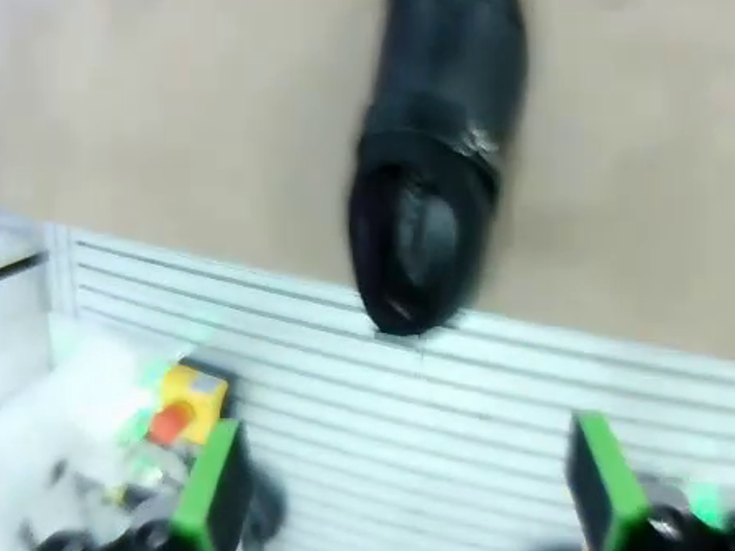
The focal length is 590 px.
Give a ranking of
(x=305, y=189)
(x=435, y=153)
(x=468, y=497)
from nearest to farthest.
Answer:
(x=435, y=153)
(x=305, y=189)
(x=468, y=497)

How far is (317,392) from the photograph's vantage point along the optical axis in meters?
0.65

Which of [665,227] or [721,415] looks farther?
[721,415]

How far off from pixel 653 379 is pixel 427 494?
0.29 m

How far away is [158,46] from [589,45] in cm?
31.8

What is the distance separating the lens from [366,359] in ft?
2.02

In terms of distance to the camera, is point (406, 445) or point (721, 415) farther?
point (406, 445)

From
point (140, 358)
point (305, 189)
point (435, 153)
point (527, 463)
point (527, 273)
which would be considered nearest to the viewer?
point (435, 153)

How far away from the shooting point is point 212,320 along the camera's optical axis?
0.67 meters

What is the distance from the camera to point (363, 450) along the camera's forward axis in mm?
657

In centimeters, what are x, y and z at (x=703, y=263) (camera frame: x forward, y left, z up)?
(34.0, -21.5, 0.7)

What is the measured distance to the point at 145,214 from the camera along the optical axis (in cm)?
47.8

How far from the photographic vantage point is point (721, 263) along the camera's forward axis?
335mm

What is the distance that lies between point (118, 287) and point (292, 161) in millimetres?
405

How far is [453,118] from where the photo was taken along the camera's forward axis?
11.50 inches

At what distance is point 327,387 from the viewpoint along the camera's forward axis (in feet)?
2.12

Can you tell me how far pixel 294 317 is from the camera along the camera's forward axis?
630 millimetres

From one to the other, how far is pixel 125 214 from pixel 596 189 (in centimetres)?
37.9

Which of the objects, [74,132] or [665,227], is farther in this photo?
[74,132]

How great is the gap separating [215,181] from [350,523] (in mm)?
475

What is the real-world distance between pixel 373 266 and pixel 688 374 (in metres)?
0.36

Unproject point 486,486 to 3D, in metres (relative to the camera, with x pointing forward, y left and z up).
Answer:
(0.616, -0.128, -0.232)

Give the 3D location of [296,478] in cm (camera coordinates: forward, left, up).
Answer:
(70.9, 9.0, -25.2)
